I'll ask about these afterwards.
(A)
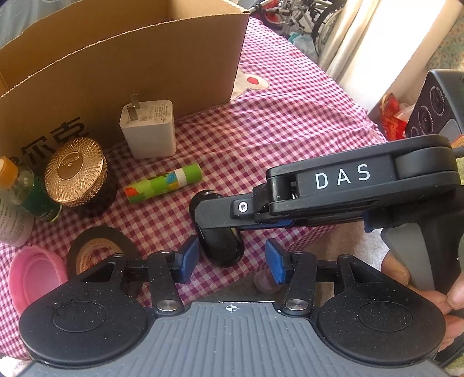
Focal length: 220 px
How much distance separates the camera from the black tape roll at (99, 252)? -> 13.9 centimetres
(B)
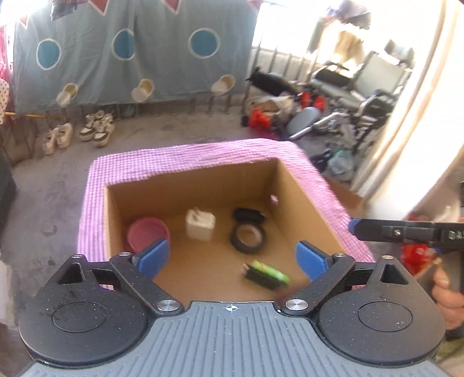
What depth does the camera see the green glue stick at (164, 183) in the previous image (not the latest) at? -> 16.3 centimetres
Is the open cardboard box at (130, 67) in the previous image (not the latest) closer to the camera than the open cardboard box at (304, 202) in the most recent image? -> Yes
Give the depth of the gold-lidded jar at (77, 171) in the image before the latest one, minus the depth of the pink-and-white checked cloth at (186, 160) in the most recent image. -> -37.9 centimetres
